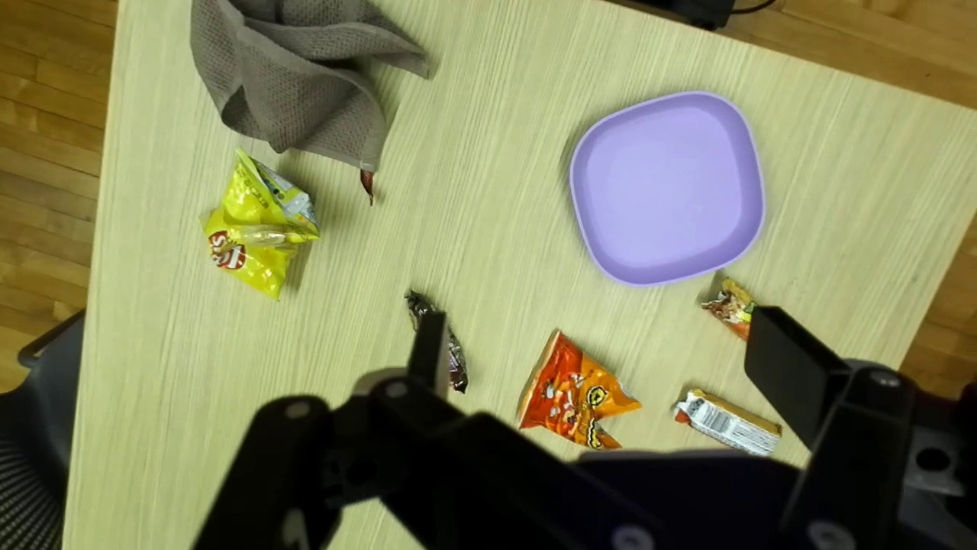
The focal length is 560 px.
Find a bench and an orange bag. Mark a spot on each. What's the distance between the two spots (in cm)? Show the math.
Bench: pixel (473, 190), depth ≈ 59.7 cm
Orange bag: pixel (576, 393), depth ≈ 59.5 cm
Difference across the image ≈ 24.3 cm
Depth difference = 59.7 - 59.5 = 0.2 cm
Total distance = sqrt(difference across the image^2 + depth difference^2) = sqrt(24.3^2 + 0.2^2) = 24.3 cm
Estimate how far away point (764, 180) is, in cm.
58.0
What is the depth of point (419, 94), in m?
0.576
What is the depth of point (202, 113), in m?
0.593
